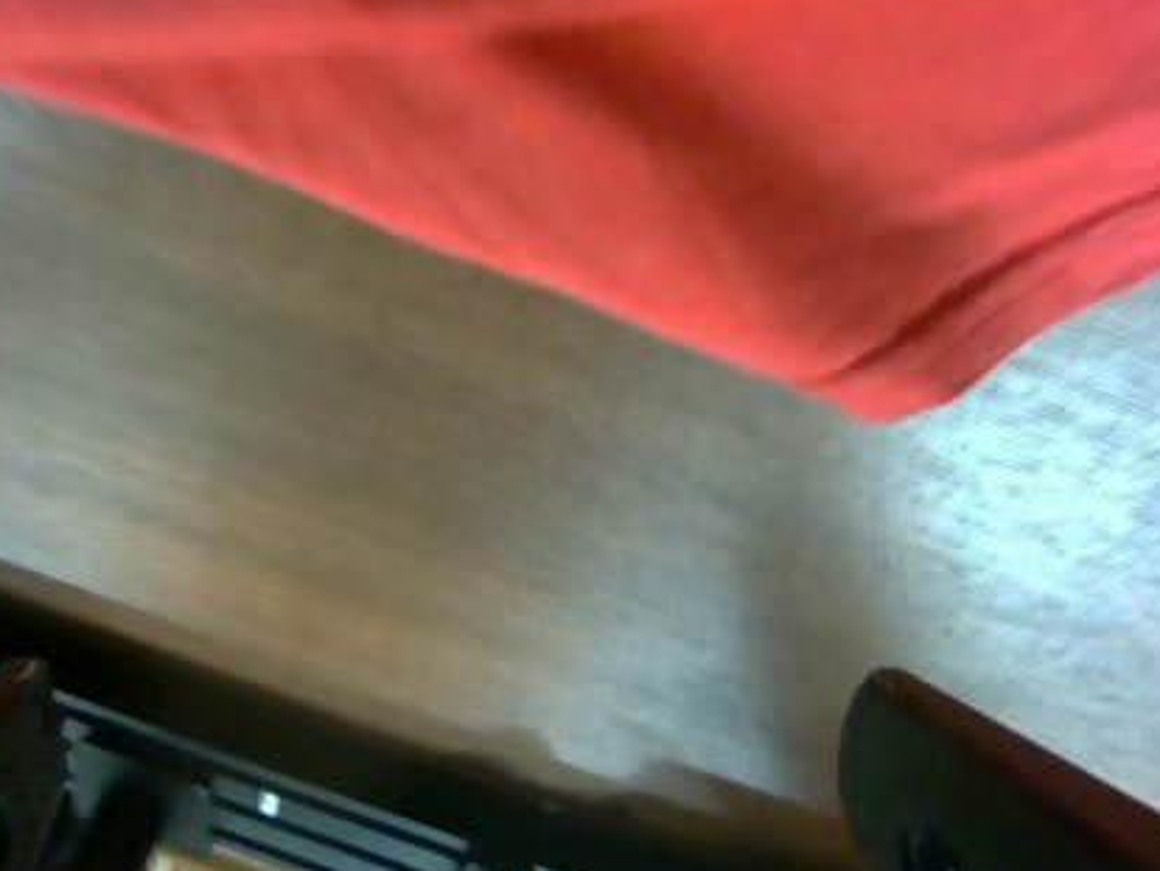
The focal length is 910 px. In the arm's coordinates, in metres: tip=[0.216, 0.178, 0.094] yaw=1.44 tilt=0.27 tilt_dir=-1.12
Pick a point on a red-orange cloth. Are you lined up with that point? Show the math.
Red-orange cloth: at (836, 116)
Going straight down, the gripper lands at: (571, 286)
Offset right in the image: about 0.041 m
Offset up in the image: about 0.036 m
Image right, in the arm's axes = (cos(yaw), sin(yaw)) = (cos(1.44), sin(1.44)) = (0.130, 0.991)
Image up, in the arm's axes = (-sin(yaw), cos(yaw)) = (-0.991, 0.130)
Move = offset right * image right + offset up * image up = 0.041 * (0.130, 0.991) + 0.036 * (-0.991, 0.130) = (-0.030, 0.045) m
Target = tip + move = (0.216, 0.178) + (-0.030, 0.045) = (0.186, 0.223) m
Distance to move = sqrt((-0.030)^2 + 0.045^2) = 0.054 m
Lined up (within 0.02 m)? 0.054 >= 0.02, so no
